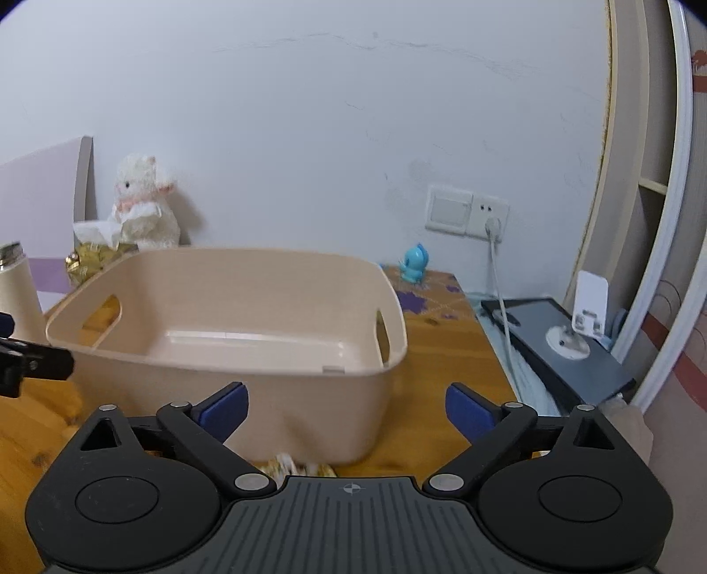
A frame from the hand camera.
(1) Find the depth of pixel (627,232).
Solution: about 566 mm
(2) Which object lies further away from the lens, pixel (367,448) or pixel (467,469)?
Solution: pixel (367,448)
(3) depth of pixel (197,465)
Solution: about 62 mm
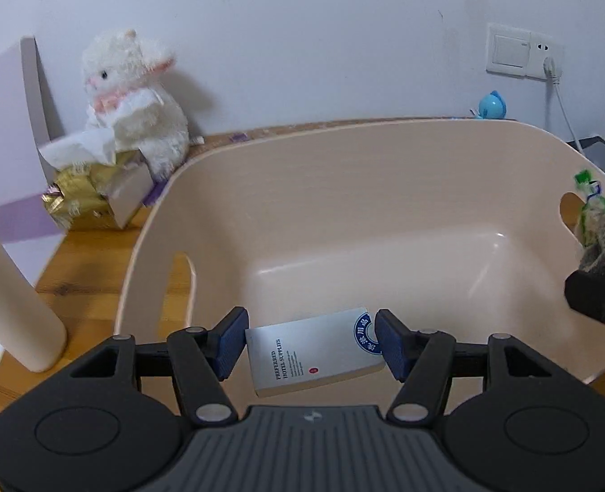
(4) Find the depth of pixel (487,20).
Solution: about 387 mm
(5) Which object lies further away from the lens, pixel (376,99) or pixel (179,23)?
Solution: pixel (376,99)
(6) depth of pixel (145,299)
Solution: about 148 mm
